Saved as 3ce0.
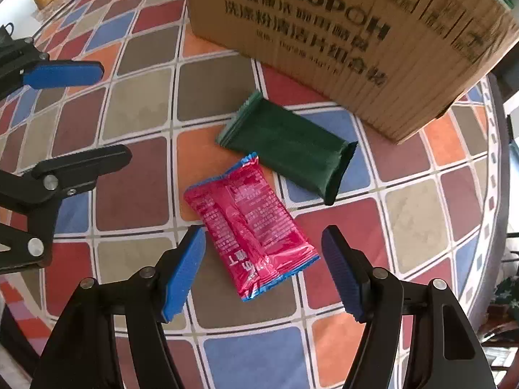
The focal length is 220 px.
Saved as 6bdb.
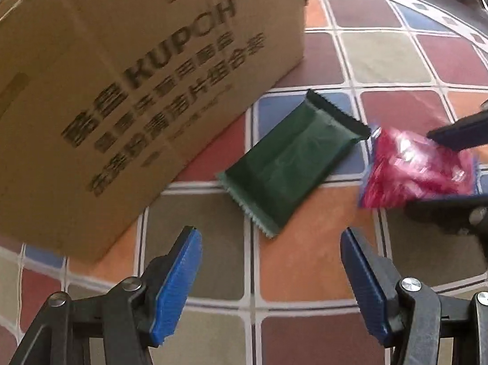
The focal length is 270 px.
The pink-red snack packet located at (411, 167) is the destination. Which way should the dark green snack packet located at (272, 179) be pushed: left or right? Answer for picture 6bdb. right
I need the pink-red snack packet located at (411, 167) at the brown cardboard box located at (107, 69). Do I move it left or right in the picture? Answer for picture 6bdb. left
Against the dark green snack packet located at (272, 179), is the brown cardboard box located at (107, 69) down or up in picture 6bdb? up
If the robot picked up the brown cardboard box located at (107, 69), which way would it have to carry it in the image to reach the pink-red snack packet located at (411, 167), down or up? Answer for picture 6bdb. down
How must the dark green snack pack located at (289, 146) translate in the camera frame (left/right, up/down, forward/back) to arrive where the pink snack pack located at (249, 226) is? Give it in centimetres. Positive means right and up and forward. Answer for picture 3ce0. (-2.5, -4.9, -2.2)
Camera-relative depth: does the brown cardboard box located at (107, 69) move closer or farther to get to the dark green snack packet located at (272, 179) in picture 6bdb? farther
